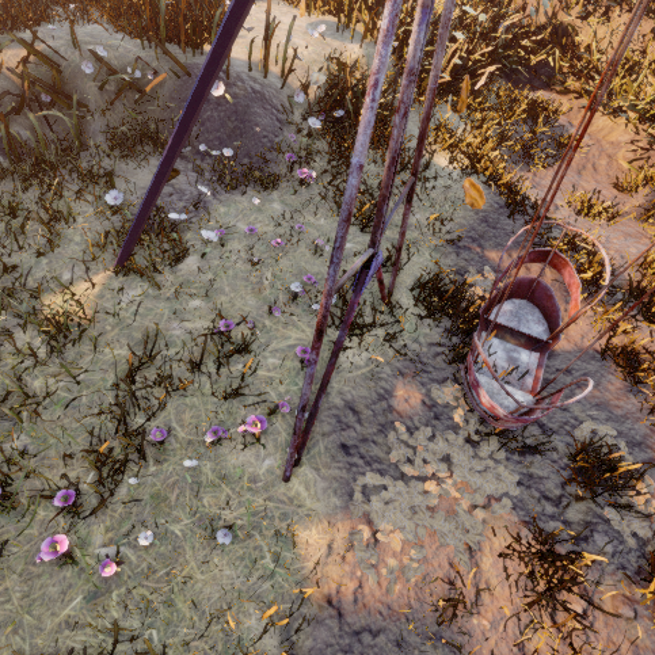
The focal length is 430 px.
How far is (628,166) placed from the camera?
9272 mm

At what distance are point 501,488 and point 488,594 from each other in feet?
3.50

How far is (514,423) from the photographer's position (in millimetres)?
4583

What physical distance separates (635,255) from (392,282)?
5.26 meters

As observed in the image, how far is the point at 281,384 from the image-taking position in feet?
16.1

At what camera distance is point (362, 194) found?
24.8ft

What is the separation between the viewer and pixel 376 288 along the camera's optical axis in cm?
629

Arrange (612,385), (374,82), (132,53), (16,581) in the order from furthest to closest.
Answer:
(132,53), (612,385), (16,581), (374,82)

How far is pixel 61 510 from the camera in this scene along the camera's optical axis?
386cm

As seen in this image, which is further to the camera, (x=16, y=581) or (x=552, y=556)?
(x=552, y=556)

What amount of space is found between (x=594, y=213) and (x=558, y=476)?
619 centimetres

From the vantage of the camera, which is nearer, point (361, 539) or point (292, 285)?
point (361, 539)

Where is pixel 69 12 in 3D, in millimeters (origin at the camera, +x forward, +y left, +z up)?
(9662, 5483, 6740)

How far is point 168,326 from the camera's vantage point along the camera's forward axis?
18.0 ft

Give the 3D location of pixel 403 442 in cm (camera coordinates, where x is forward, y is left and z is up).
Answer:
(488, -88, -131)

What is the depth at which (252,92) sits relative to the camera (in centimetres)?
825

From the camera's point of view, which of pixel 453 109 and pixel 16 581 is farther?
pixel 453 109

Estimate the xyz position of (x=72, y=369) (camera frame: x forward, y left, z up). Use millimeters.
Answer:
(4748, 2684, -446)

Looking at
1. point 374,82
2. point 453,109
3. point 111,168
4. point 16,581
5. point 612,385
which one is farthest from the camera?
point 453,109

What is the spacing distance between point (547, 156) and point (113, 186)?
8.71 meters

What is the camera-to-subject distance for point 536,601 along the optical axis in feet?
12.0

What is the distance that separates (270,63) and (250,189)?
333cm

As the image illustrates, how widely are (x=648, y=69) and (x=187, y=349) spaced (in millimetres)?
13402
